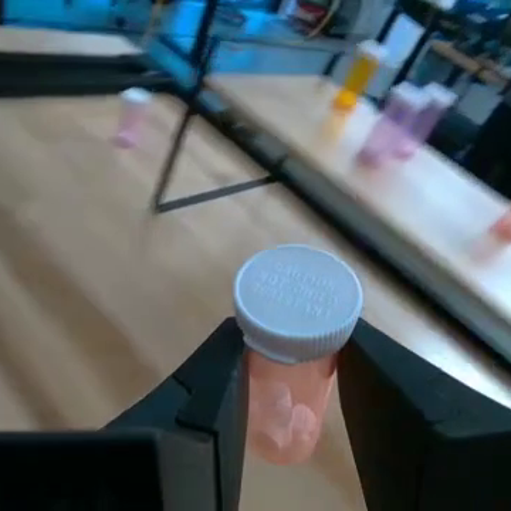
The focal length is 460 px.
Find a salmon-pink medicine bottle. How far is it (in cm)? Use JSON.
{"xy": [297, 290], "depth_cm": 8.9}
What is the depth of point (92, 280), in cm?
36.7
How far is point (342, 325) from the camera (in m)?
0.083
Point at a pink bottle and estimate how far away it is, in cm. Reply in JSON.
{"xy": [134, 97], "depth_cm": 49.7}
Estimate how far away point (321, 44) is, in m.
4.862
